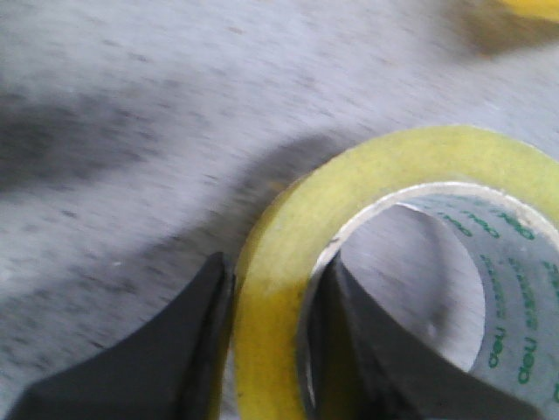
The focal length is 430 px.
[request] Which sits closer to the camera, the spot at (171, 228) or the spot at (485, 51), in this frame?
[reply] the spot at (171, 228)
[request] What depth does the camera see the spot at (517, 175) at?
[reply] 11.0 centimetres
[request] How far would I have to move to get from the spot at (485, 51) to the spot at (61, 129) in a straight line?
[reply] 20.5 centimetres
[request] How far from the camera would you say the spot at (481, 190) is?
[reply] 11.0 centimetres
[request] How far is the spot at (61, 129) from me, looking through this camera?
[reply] 14.1 centimetres
